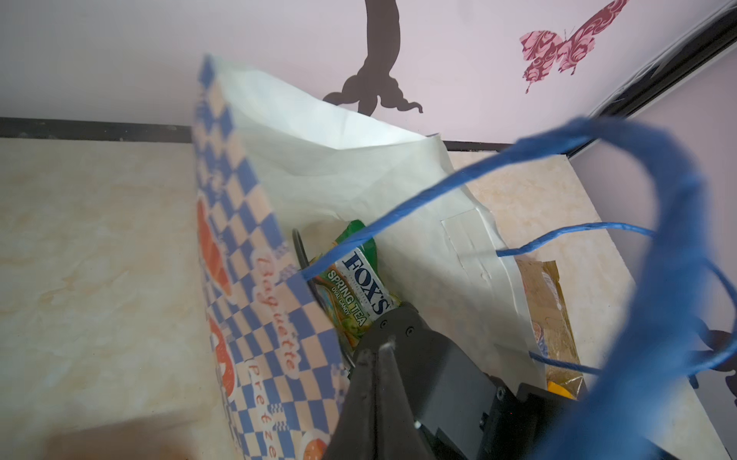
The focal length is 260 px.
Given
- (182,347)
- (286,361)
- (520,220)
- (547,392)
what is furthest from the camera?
(520,220)

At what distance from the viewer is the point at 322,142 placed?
0.544 ft

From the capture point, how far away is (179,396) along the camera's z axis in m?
0.284

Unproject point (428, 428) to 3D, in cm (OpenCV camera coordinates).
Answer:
(2.5, 8.9, 11.6)

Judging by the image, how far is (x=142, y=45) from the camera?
1.060 ft

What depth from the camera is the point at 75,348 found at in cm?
27.7

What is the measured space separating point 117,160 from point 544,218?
0.765 m

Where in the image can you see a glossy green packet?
(359, 286)

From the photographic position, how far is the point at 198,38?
0.330 meters

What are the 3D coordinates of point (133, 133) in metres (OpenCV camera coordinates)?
(-0.373, -0.123, 0.400)

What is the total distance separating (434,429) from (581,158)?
2.778 ft

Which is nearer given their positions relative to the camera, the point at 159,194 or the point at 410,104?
the point at 159,194

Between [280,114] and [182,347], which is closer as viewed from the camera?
[280,114]

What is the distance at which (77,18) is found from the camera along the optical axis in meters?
0.288

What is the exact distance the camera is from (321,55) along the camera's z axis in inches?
15.18

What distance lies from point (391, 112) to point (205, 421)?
512 mm

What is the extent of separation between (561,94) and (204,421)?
81.8 cm

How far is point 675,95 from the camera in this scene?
1.759ft
